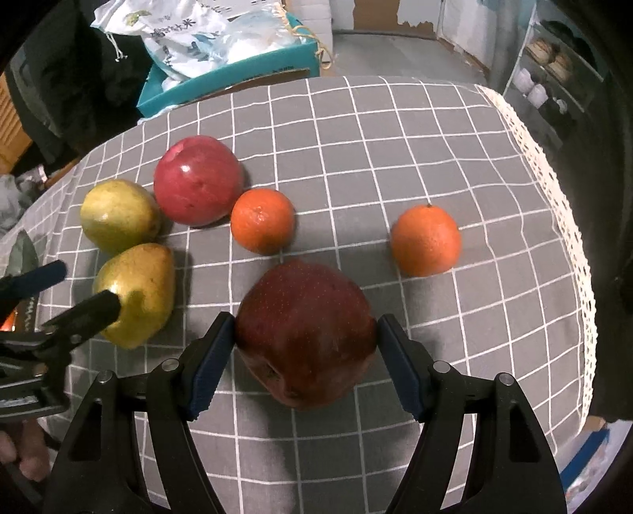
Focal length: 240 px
**Identify whichever of the orange near (263, 225) and point (371, 358) lies farther from the camera.**
The orange near (263, 225) is further.

**What's the z-distance of the dark apple near (307, 328) from the camera?**
Close to 9.0 centimeters.

**Between point (108, 167) and the brighter apple near (198, 180), which is nearer the lens?**
The brighter apple near (198, 180) is the nearer one.

**How far from the camera would you say point (286, 111) is?**
Point (286, 111) sits about 20.8 centimeters away.

**Find the depth of point (109, 298).**
Close to 9.6 centimeters.

**Tell which is farther away: point (404, 117) or point (213, 364).**
The farther one is point (404, 117).

**What's the distance from my viewpoint to point (336, 95)?**
I'd estimate 20.2 centimeters.

**Between the dark apple near (307, 328) and the brighter apple near (198, 180), how far is it?**
Best guess: 11.6 centimeters.

